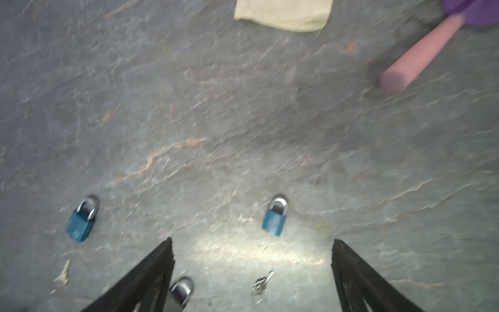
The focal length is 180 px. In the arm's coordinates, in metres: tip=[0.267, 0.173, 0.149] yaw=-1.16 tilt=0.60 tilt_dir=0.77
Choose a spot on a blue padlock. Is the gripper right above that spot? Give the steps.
Blue padlock: pixel (274, 220)
Where the gripper would land: (274, 201)
Error right in the picture: about 0.000 m
Error up in the picture: about -0.020 m
Picture right, in the arm's axes = (cos(yaw), sin(yaw)) = (cos(-1.16), sin(-1.16)) = (0.399, -0.917)
Picture up, in the arm's axes = (-sin(yaw), cos(yaw)) = (0.917, 0.399)
Move = error right * picture right + error up * picture up = 0.000 * (0.399, -0.917) + (-0.020) * (0.917, 0.399) = (-0.018, -0.008) m
Target = tip + move = (0.267, 0.173) + (-0.018, -0.008) = (0.249, 0.165) m
Distance to move = sqrt((-0.018)^2 + (-0.008)^2) = 0.01970 m
Lined up (within 0.02 m)? 0.01970 < 0.02, so yes
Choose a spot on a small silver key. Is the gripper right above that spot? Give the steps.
Small silver key: pixel (260, 285)
Where the gripper would land: (274, 201)
Error right in the picture: about -0.020 m
Error up in the picture: about -0.100 m
Picture right, in the arm's axes = (cos(yaw), sin(yaw)) = (cos(-1.16), sin(-1.16)) = (0.399, -0.917)
Picture up, in the arm's axes = (-sin(yaw), cos(yaw)) = (0.917, 0.399)
Move = error right * picture right + error up * picture up = -0.020 * (0.399, -0.917) + (-0.100) * (0.917, 0.399) = (-0.100, -0.022) m
Target = tip + move = (0.267, 0.173) + (-0.100, -0.022) = (0.167, 0.151) m
Distance to move = sqrt((-0.100)^2 + (-0.022)^2) = 0.102 m
Lined up (within 0.02 m)? 0.102 >= 0.02, so no
